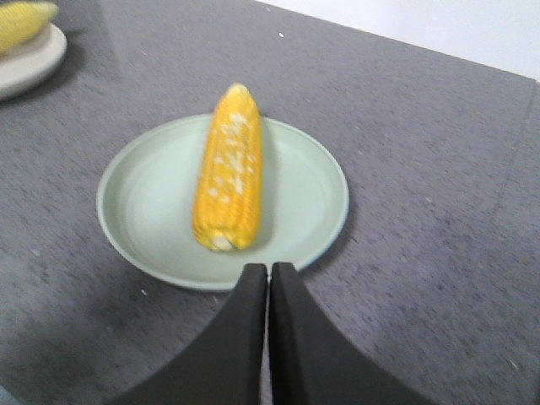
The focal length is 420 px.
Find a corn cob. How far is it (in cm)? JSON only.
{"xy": [229, 189], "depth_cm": 29.3}
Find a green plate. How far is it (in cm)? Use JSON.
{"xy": [147, 185], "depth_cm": 34.2}
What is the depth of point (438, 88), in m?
0.476
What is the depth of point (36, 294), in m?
0.277
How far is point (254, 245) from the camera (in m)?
0.301
